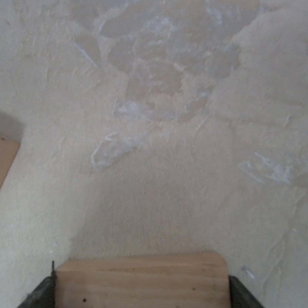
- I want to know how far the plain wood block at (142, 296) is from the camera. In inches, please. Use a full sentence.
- The range from the camera to the plain wood block at (142, 296) is 3.4 inches.
